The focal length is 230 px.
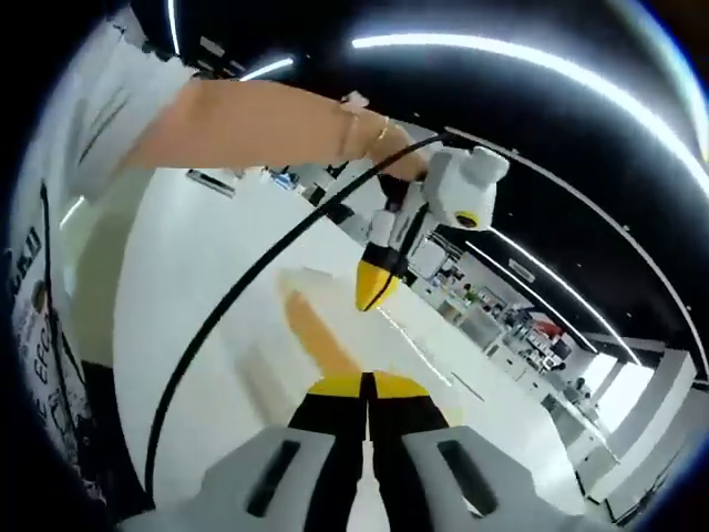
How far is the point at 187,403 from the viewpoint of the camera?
0.09 meters

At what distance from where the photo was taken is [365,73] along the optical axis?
7.948 ft

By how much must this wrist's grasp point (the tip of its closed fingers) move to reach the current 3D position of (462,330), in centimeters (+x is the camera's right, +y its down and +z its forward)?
(89.4, 53.2, 193.4)

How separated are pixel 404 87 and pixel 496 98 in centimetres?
126.2

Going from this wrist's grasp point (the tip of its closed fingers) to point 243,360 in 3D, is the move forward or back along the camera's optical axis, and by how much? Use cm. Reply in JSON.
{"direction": "forward", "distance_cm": 2.8}

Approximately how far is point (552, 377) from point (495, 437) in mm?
4079

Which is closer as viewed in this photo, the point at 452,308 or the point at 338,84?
the point at 452,308

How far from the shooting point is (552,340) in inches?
137.09

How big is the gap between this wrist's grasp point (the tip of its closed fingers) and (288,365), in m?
0.11

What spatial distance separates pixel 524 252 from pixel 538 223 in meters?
1.06

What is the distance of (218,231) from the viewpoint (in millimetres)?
308

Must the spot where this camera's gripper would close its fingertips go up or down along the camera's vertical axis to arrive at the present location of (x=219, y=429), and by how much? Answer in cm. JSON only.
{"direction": "down", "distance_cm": 3.9}

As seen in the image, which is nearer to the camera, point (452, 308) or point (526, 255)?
point (452, 308)

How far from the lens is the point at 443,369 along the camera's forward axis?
422mm

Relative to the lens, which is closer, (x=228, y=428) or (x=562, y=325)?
(x=228, y=428)

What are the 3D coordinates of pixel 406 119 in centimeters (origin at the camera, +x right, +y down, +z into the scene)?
(57.9, -228.8, 300.2)

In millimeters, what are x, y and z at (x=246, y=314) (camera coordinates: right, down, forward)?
(-121, 45, 208)

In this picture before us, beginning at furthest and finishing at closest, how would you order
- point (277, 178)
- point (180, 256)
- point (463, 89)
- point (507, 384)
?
point (463, 89)
point (277, 178)
point (507, 384)
point (180, 256)

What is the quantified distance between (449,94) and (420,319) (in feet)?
8.62

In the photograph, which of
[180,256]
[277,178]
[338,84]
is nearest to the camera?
[180,256]

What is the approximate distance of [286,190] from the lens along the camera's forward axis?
1368mm

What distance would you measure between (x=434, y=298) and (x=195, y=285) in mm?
2432

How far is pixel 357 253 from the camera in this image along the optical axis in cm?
103.2

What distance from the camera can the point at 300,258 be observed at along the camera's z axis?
18.41 inches

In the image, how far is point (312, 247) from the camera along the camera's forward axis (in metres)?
0.61

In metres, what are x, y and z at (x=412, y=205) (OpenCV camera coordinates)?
(0.042, -0.060, 0.210)

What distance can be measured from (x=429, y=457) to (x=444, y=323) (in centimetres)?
92.1
